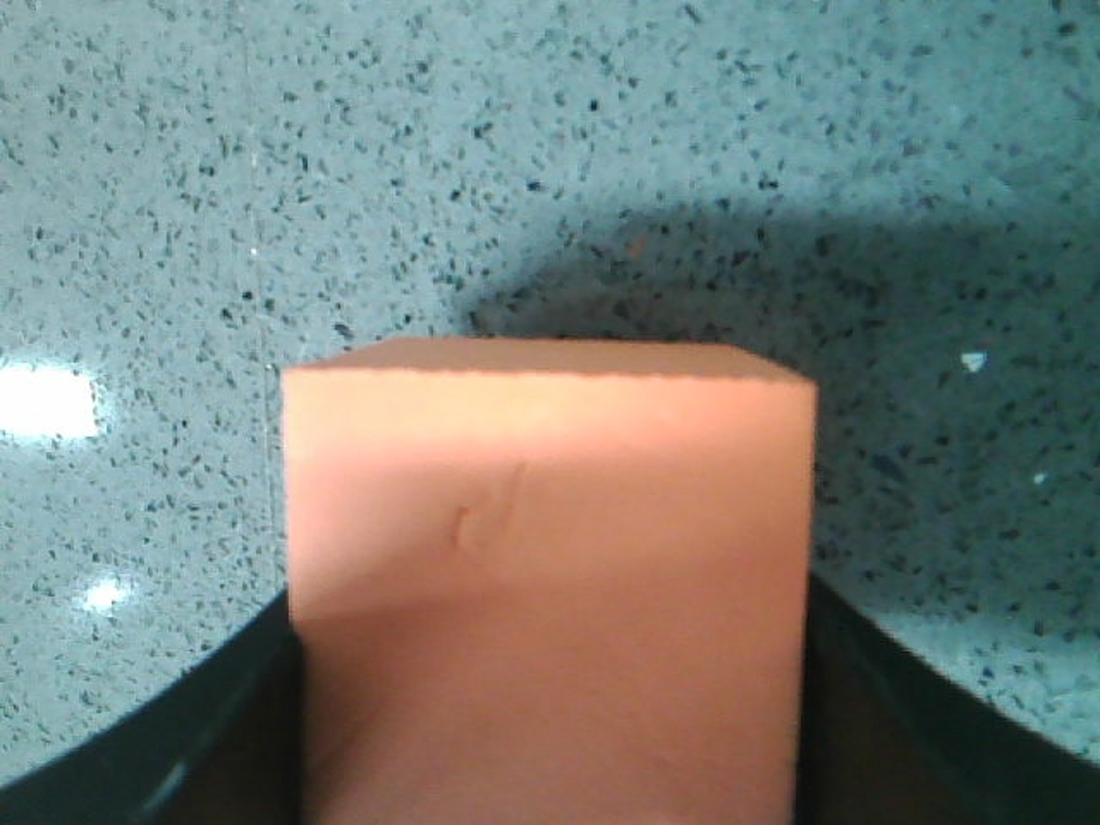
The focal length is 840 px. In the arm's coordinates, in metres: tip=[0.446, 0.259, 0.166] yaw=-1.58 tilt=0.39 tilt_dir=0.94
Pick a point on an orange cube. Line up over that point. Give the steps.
Orange cube: pixel (547, 583)
Where the gripper would land: (566, 625)
Error right in the image ≈ 0.004 m
Error up in the image ≈ 0.013 m
Image right, in the arm's axes = (cos(yaw), sin(yaw)) = (cos(-1.58), sin(-1.58)) = (-0.009, -1.000)
Image up, in the arm's axes = (-sin(yaw), cos(yaw)) = (1.000, -0.009)
Move = error right × image right + error up × image up = 0.004 × (-0.009, -1.000) + 0.013 × (1.000, -0.009) = (0.013, -0.004) m
Goal = tip + move = (0.446, 0.259) + (0.013, -0.004) = (0.459, 0.255) m
Length of the move = √(0.013² + (-0.004)²) = 0.014 m
Lined up before moving (within 0.02 m)? 0.014 < 0.02, so yes
